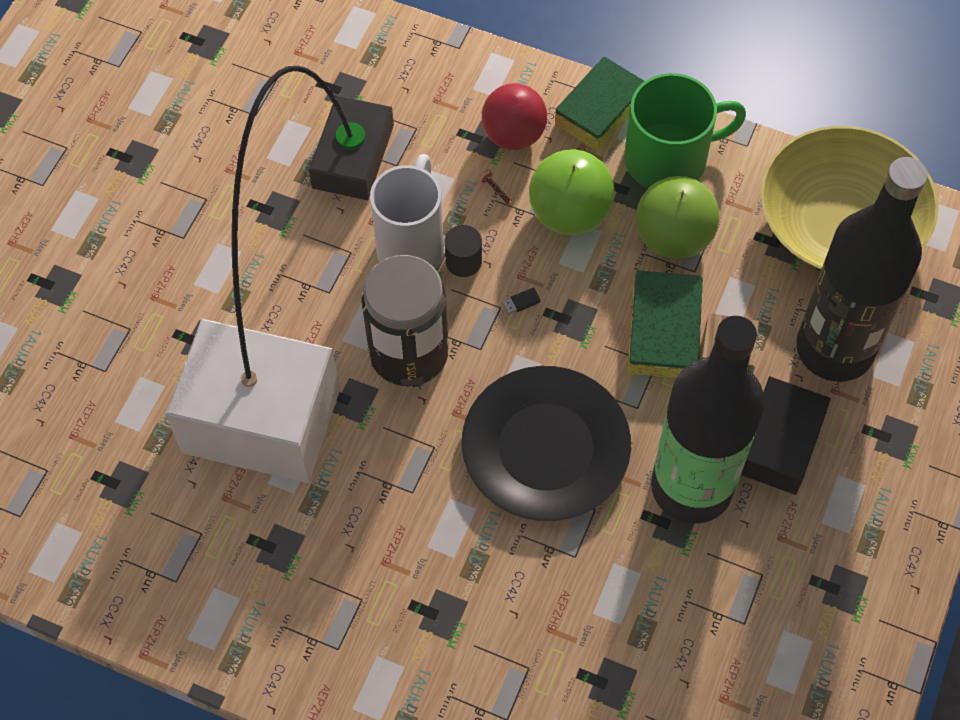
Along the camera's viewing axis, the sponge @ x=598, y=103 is 165 cm out.
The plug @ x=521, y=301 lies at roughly 157 cm from the camera.
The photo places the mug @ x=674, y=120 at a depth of 166 cm.
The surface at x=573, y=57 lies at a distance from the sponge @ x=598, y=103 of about 96 cm.
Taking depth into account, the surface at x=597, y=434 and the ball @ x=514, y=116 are 33 cm apart.
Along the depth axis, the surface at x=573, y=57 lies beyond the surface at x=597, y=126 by 95 cm.
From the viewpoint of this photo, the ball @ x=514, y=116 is 161 cm away.
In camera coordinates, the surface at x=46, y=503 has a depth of 149 cm.
